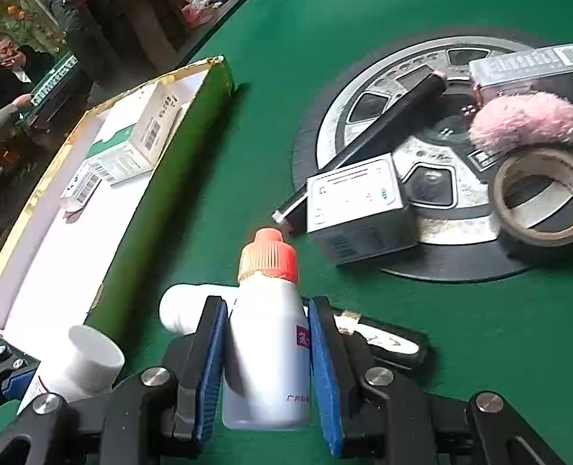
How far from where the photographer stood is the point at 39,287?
1.050 feet

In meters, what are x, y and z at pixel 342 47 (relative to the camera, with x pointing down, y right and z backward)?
(-0.171, 0.054, -0.312)

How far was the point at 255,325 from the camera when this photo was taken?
4.03 inches

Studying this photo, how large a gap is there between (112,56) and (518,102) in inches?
45.87

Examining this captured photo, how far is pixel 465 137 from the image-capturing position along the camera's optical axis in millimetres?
193

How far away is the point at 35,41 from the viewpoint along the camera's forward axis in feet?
7.56

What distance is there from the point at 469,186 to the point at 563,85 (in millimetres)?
80

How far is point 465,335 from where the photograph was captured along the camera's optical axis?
139 millimetres

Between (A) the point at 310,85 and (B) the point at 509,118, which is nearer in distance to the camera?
(B) the point at 509,118

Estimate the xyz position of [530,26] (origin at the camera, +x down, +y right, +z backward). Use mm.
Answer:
(-158, 198, -213)

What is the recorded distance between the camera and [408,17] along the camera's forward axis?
0.964ft

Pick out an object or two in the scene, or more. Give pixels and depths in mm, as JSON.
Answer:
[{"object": "orange-capped dropper bottle", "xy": [269, 332], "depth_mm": 101}]

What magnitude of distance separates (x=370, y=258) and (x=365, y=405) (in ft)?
0.37

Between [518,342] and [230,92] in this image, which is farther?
[230,92]

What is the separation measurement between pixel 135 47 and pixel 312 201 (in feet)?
3.83

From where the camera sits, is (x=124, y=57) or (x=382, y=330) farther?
(x=124, y=57)

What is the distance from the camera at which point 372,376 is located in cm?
8.0

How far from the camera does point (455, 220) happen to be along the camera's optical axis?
16.9cm
